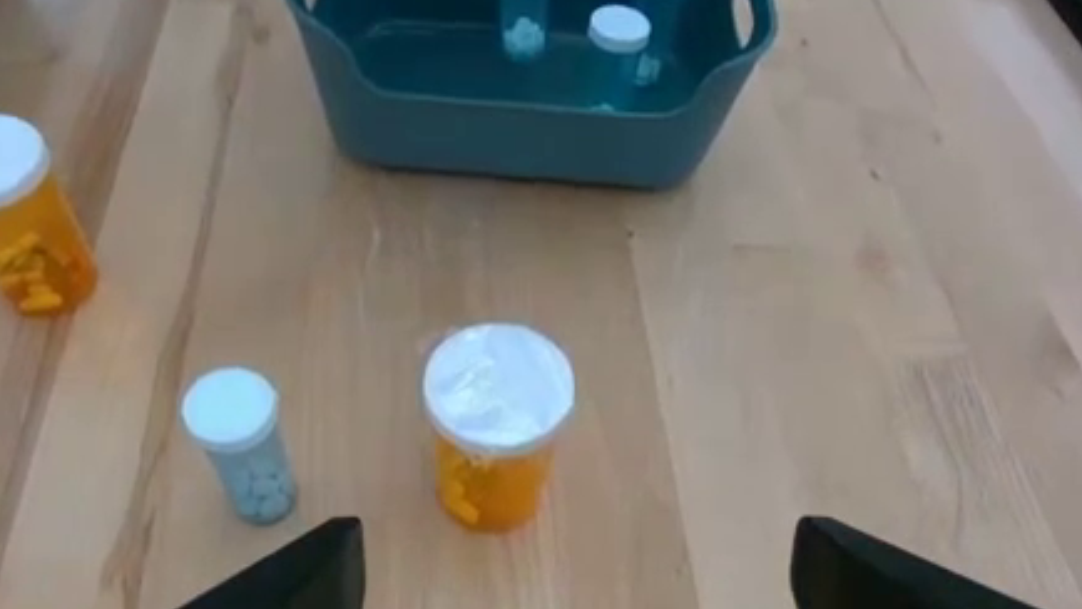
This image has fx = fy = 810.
[request] Need the farther of the teal bin at (x=441, y=108) and the small bottle at (x=232, y=396) from the camera.
[reply] The teal bin.
[request] How wide does the small bottle at (x=232, y=396) measure?
[reply] Approx. 2.3 cm.
[request] The small bottle at (x=232, y=396) from the teal bin at (x=441, y=108), distance?
[reply] Approx. 16.7 cm.
